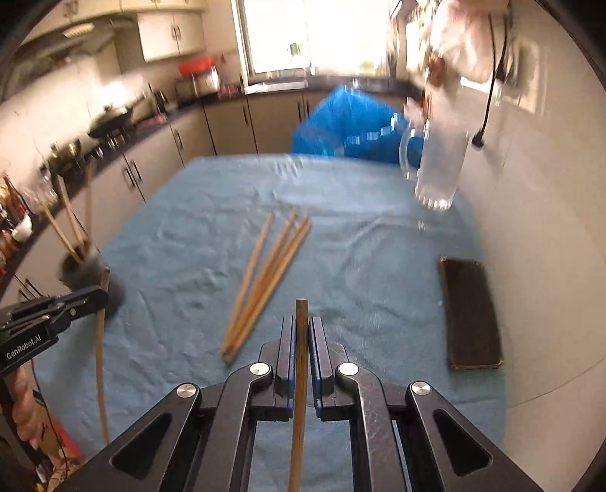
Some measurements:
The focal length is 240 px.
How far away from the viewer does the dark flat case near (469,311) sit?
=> Maybe 23.1 cm.
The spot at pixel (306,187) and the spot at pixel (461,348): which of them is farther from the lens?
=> The farther one is the spot at pixel (306,187).
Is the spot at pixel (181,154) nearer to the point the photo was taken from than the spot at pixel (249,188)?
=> no
